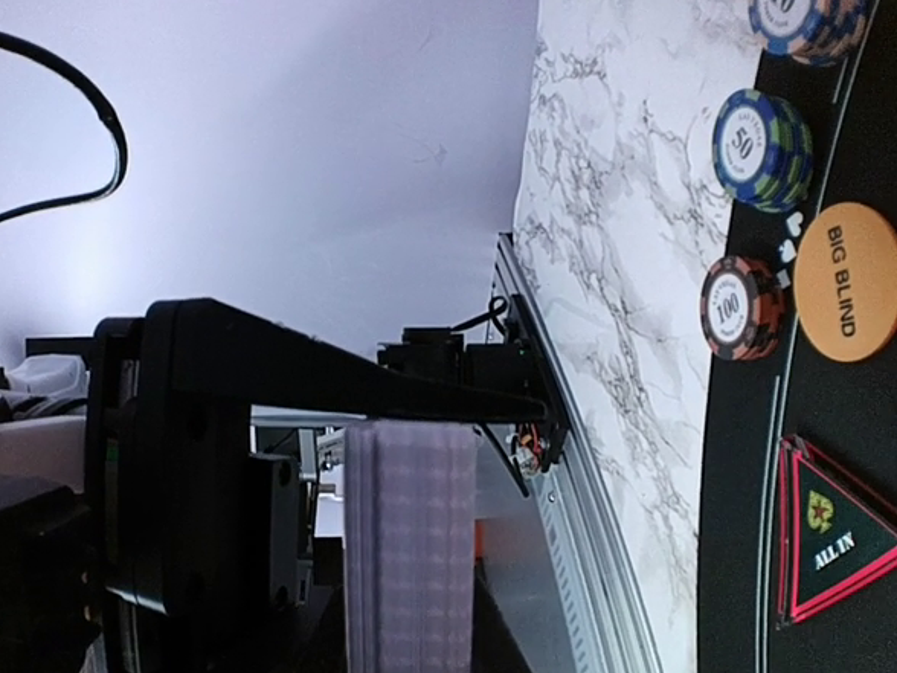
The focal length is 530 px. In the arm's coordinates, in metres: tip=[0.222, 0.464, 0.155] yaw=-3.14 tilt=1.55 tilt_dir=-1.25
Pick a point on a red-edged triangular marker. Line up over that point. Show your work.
Red-edged triangular marker: pixel (839, 544)
Where the gripper would land: (887, 531)
Offset right in the image ≈ -0.016 m
Offset up in the image ≈ 0.005 m, ignoring height (the point only appears below the landing spot because of the viewpoint)
Image right, in the arm's axes = (cos(yaw), sin(yaw)) = (cos(-3.14), sin(-3.14)) = (-1.000, -0.002)
Image up, in the arm's axes = (-sin(yaw), cos(yaw)) = (0.002, -1.000)
Move = offset right × image right + offset up × image up = -0.016 × (-1.000, -0.002) + 0.005 × (0.002, -1.000) = (0.016, -0.005) m
New position = tip + move = (0.222, 0.464) + (0.016, -0.005) = (0.238, 0.459) m
Length of the move = √(0.016² + (-0.005)²) = 0.017 m
Lined up before moving (within 0.02 m)? 0.017 < 0.02, so yes
